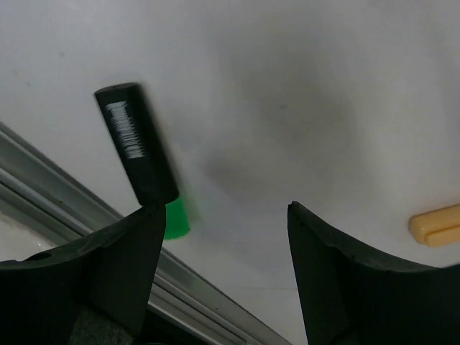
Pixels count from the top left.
**Question:** What's the distance between the gripper's fingertips and the mint-green highlighter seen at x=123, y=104, in mm?
**Answer:** 76

